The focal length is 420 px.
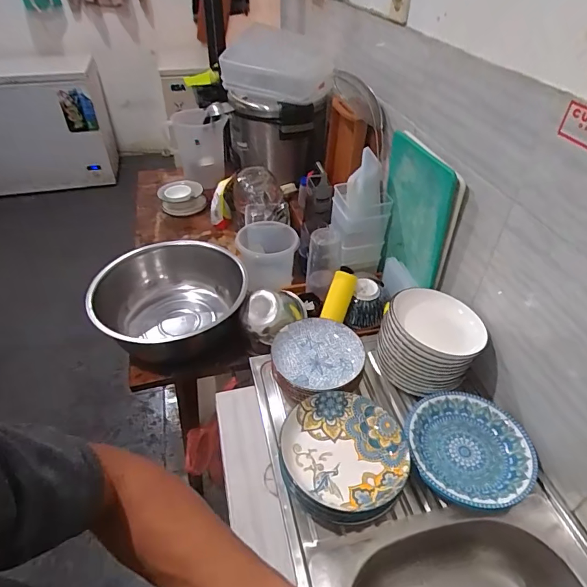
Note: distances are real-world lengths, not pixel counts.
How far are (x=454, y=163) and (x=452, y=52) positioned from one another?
0.216 metres

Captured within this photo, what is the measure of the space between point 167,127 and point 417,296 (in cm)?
119.9

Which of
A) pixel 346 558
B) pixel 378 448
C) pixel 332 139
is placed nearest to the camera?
pixel 346 558

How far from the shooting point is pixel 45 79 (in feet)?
7.616

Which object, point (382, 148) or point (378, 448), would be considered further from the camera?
point (382, 148)

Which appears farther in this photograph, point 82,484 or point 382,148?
point 382,148

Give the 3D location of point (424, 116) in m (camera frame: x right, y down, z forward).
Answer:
(0.316, -0.428, 1.008)

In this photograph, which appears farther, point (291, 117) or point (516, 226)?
point (291, 117)

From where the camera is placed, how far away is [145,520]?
15.79 inches

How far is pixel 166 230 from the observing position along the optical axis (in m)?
1.462

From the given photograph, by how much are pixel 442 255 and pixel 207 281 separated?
0.627 metres

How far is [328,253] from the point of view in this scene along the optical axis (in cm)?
101.7

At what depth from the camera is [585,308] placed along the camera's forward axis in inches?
25.72

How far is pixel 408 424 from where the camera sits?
0.803 metres

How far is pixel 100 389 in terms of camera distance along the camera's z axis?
1.884 meters

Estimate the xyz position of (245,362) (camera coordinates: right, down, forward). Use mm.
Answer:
(-118, 167, 1016)

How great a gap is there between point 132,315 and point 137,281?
11.6 cm

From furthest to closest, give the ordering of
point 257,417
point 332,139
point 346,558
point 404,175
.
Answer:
point 332,139 → point 404,175 → point 257,417 → point 346,558

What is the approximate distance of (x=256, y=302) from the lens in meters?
1.001

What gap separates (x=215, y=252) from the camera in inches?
45.67

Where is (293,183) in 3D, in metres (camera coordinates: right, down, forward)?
(0.001, -0.395, 1.497)

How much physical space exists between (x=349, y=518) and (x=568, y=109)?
701 mm

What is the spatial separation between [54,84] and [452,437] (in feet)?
8.835
